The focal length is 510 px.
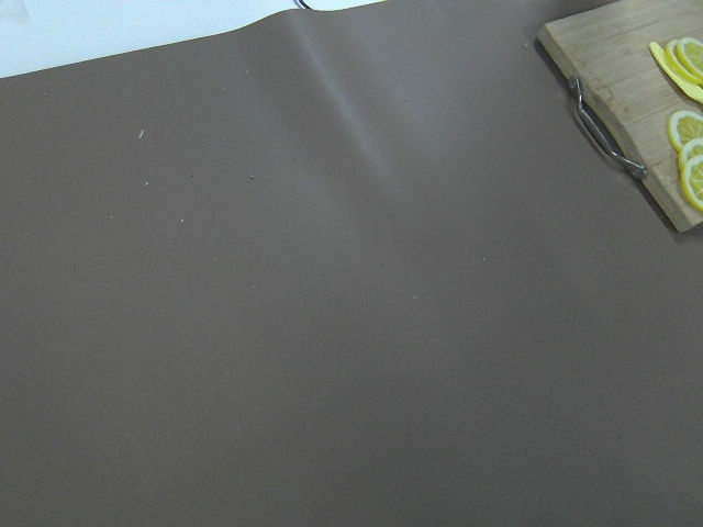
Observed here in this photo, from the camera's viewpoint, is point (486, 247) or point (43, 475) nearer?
point (43, 475)

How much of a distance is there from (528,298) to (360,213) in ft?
0.493

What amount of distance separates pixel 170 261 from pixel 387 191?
175 millimetres

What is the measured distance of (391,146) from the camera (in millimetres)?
431

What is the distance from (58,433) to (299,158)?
0.251 meters

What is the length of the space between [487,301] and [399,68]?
0.225 m

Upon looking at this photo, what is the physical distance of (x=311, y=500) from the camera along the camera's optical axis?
12.74 inches

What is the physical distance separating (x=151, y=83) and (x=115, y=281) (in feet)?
0.540

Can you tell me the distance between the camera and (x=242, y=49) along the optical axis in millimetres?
432

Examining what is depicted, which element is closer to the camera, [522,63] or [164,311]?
[164,311]

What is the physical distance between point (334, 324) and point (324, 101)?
193mm

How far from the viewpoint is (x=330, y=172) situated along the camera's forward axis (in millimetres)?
409

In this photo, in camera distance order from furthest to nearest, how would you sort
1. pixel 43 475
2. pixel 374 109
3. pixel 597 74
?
pixel 597 74 > pixel 374 109 > pixel 43 475

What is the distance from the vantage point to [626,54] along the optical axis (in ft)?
1.679

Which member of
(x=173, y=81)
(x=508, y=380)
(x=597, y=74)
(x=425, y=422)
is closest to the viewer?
(x=425, y=422)

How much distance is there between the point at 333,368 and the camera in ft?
1.167

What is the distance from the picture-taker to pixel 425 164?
0.432 meters

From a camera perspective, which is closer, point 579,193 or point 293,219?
point 293,219

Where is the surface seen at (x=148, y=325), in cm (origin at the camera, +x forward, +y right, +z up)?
(33.9, -13.5, -3.9)

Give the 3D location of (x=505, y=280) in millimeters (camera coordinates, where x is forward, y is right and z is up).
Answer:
(409, 123, -11)

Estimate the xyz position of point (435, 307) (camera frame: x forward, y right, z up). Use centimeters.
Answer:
(38.8, 6.3, -3.2)

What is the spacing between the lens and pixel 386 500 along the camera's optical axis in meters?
0.333

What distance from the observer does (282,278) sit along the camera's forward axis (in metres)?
0.370
